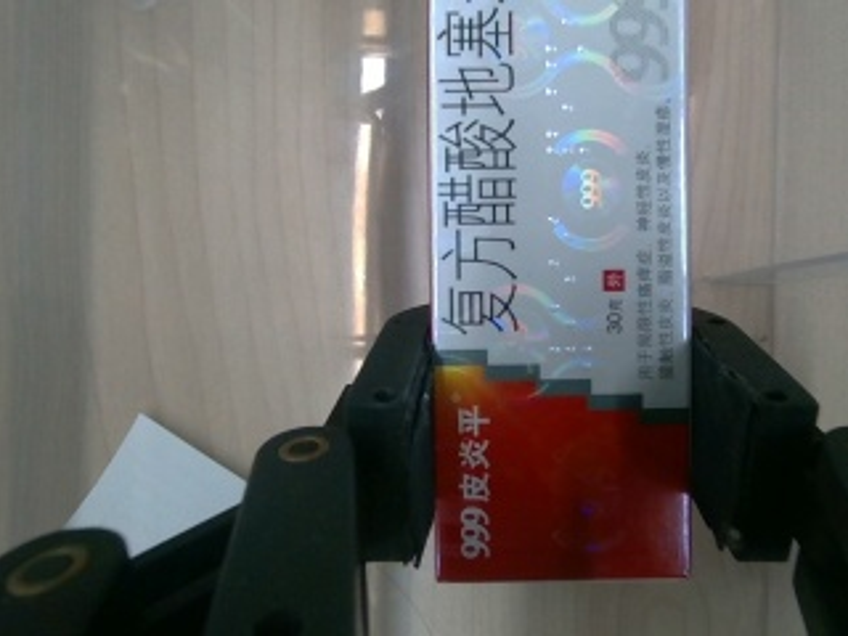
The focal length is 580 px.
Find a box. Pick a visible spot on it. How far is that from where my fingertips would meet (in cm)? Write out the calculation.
Where the fingertips would meet: at (545, 356), depth ≈ 11.4 cm
Box: at (555, 72), depth ≈ 8.8 cm
Forward = object depth - fingertip depth = 8.8 - 11.4 = -2.6 cm
Right of the fingertips ≈ -0.1 cm
Down from the fingertips ≈ -4.5 cm
Total distance = sqrt(forward^2 + right^2 + down^2) = sqrt((-2.6)^2 + (-0.1)^2 + (-4.5)^2) = 5.2 cm
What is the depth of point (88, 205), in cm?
13.2
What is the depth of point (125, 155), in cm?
13.3
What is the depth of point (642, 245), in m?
0.089
